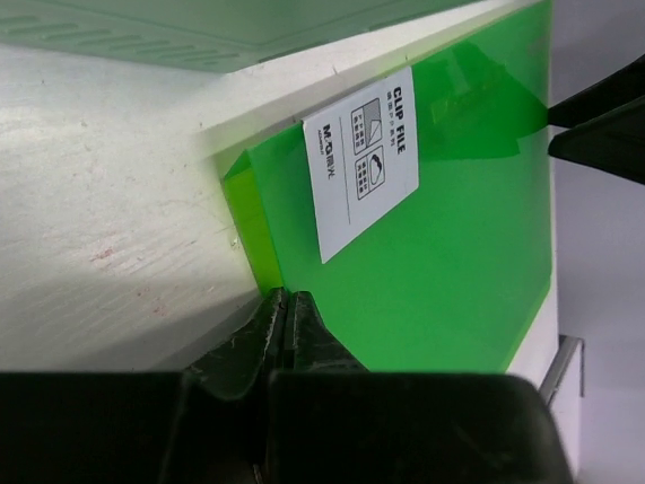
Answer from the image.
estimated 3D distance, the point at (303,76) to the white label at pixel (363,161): 40 mm.
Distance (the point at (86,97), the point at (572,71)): 443 mm.
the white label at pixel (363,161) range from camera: 174 mm.
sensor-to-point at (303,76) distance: 154 mm.
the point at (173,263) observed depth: 121 mm.
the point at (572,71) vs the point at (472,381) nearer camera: The point at (472,381).
